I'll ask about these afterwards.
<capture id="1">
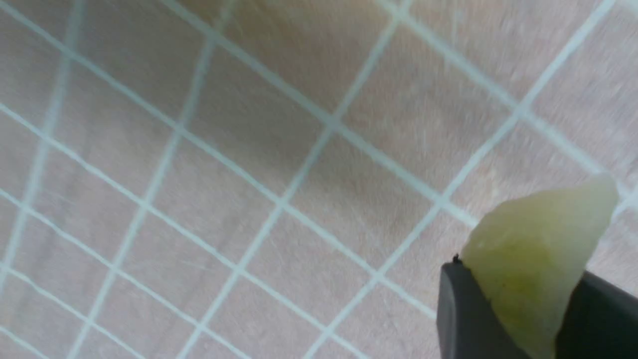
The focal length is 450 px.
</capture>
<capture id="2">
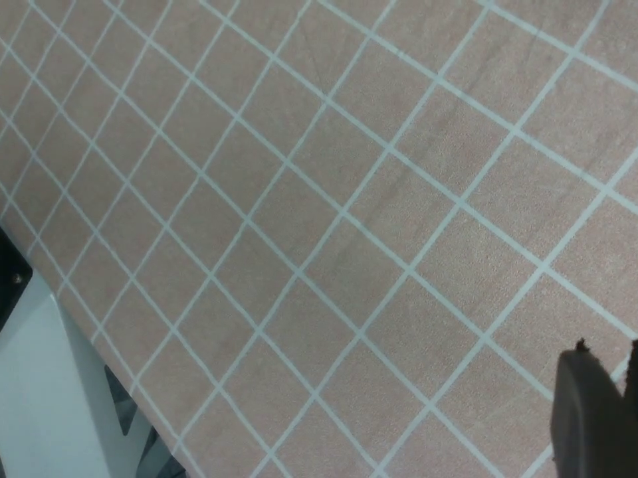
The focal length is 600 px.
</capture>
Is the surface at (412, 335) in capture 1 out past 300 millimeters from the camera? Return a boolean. false
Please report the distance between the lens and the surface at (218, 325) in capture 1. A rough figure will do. The surface at (218, 325) in capture 1 appears at a camera distance of 222 millimeters.
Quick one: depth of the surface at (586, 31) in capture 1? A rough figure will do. The estimated depth of the surface at (586, 31) in capture 1 from the camera is 143 millimeters.
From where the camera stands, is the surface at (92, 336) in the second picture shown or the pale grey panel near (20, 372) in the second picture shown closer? Looking at the surface at (92, 336) in the second picture shown and the pale grey panel near (20, 372) in the second picture shown, the camera sits closer to the surface at (92, 336) in the second picture shown.
